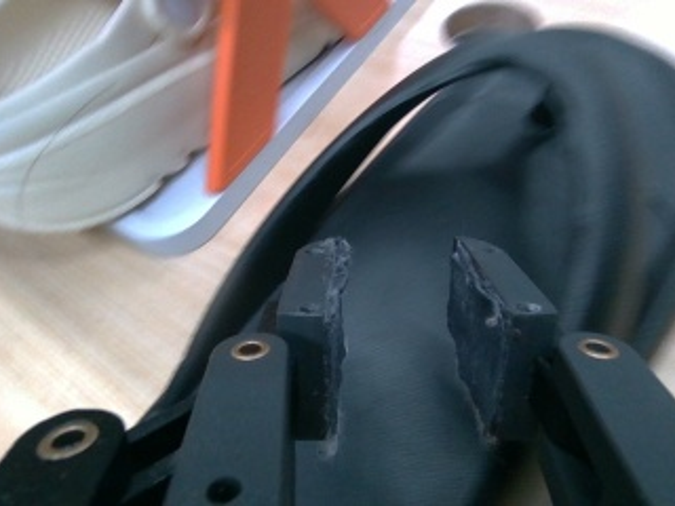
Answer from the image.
the orange cross brace at [247, 85] vs the spot at [418, 412] closest: spot at [418, 412]
the spot at [391, 235] distance from viewpoint (mm): 167
camera-to-spot at [435, 473] distance (mm): 106
the spot at [391, 235] → the orange cross brace at [247, 85] length (mm): 77
